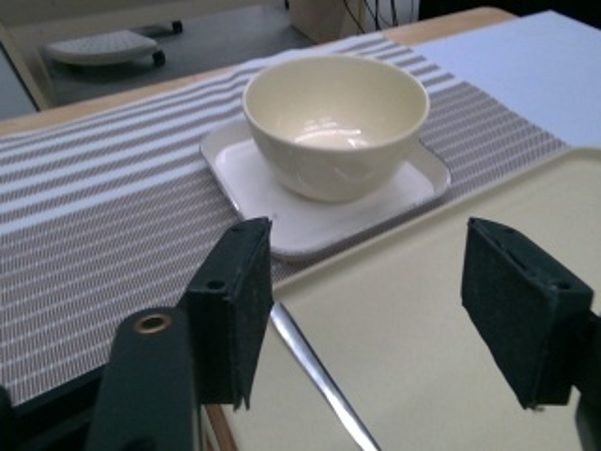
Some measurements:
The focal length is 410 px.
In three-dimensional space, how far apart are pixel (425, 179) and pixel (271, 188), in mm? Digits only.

114

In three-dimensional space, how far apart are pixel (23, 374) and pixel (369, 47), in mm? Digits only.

441

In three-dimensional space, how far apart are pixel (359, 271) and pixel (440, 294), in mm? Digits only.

48

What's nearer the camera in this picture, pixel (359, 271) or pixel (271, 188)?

pixel (359, 271)

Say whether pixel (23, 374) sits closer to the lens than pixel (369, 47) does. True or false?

true

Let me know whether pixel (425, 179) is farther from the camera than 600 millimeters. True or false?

false

